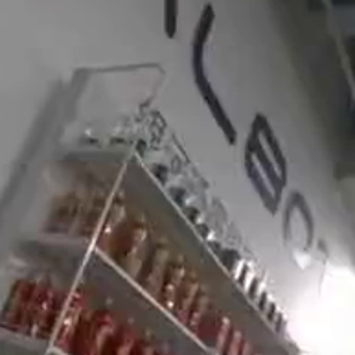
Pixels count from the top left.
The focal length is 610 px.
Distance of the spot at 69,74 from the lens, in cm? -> 227.8 centimeters
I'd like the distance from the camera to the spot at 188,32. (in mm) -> 3048 millimeters
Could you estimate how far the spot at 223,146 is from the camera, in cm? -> 341.9 centimeters
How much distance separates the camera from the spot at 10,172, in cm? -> 202.2 centimeters
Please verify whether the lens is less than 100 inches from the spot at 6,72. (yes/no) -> yes
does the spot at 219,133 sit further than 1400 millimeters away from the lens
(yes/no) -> yes
